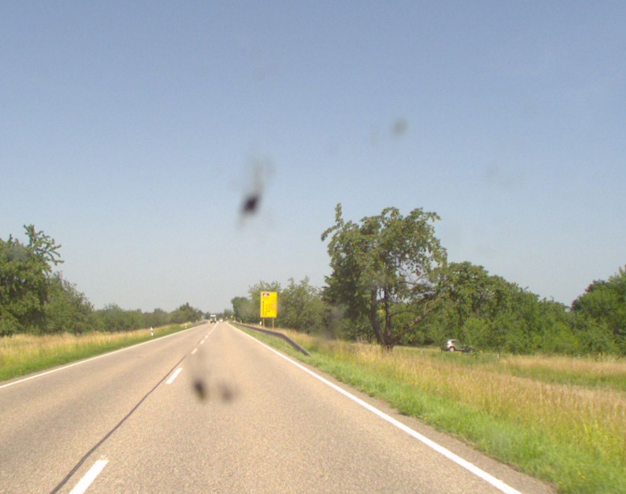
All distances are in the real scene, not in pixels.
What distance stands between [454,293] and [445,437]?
67.7 ft

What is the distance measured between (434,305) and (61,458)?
2431 centimetres

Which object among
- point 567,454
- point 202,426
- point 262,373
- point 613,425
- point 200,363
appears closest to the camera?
point 567,454

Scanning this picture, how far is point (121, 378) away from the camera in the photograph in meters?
14.3

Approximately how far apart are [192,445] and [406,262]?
25057mm

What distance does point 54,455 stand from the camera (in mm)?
5953

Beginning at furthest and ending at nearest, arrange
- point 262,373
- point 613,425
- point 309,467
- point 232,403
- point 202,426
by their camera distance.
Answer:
1. point 262,373
2. point 232,403
3. point 613,425
4. point 202,426
5. point 309,467

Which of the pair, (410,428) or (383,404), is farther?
(383,404)

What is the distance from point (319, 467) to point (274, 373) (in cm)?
1047

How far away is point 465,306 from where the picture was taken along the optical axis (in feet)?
93.2

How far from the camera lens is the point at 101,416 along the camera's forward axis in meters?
8.44

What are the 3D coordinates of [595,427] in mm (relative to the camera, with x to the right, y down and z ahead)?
(3814, 2496, 8598)

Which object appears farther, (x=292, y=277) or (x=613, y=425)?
(x=292, y=277)

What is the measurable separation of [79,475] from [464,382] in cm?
923

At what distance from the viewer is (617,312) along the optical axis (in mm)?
80360

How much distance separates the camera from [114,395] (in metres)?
10.9

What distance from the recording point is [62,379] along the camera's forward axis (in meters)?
13.8

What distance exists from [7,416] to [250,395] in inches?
180

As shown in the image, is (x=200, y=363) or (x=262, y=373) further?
(x=200, y=363)

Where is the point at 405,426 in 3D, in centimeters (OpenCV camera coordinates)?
(122, 246, 814)

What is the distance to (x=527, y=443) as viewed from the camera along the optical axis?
7145 mm

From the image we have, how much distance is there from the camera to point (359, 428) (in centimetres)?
795

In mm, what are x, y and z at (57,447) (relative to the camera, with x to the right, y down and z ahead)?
(-3040, 2339, 6319)
